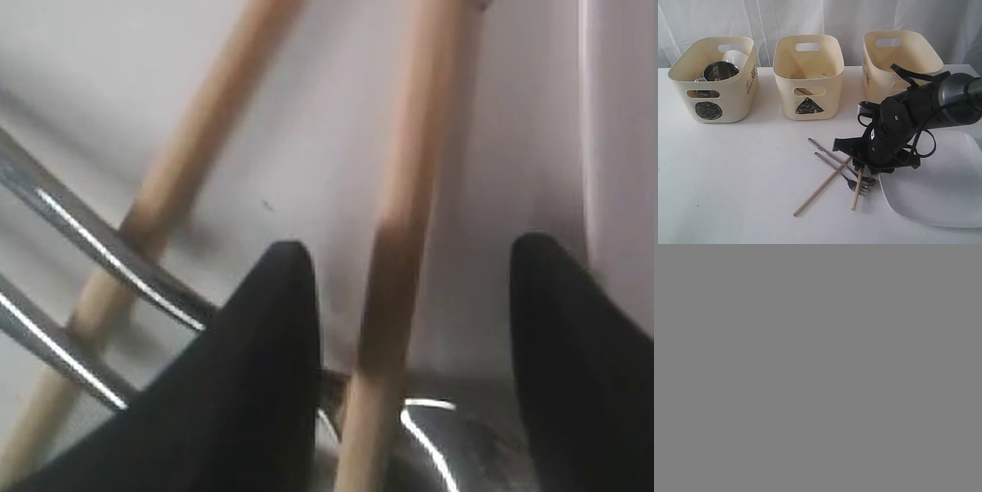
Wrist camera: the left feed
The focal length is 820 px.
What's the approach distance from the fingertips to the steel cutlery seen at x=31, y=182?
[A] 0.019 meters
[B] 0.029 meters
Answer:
[B]
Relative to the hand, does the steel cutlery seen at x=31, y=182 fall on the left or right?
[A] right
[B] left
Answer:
[B]
